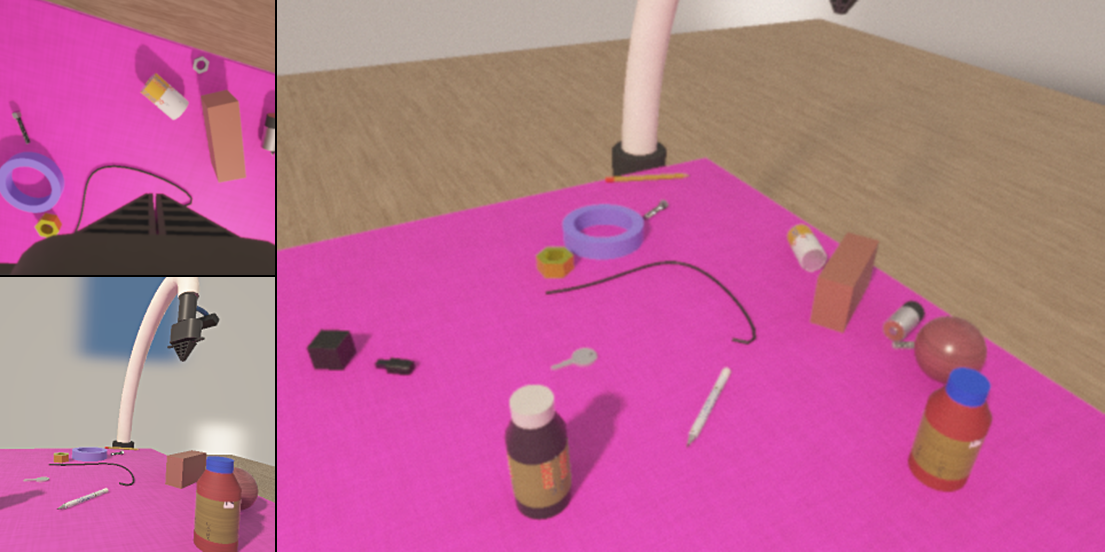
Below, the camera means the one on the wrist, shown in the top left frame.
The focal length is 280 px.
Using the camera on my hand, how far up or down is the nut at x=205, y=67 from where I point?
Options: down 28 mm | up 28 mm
up 28 mm
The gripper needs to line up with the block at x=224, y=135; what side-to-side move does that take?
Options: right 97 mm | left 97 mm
right 97 mm
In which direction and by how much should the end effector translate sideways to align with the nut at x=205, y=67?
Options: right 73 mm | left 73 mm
right 73 mm
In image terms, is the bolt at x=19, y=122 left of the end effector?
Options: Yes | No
Yes
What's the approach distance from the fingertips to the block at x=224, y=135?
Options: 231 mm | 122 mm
231 mm
